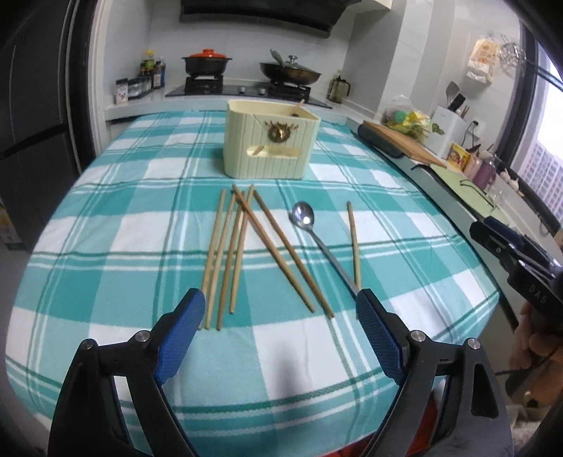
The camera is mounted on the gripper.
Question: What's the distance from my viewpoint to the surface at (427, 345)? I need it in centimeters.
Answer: 6.0 cm

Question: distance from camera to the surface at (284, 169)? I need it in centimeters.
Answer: 39.0 cm

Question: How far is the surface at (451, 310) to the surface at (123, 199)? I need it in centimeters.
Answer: 54.3 cm

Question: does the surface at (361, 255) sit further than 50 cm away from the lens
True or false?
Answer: false

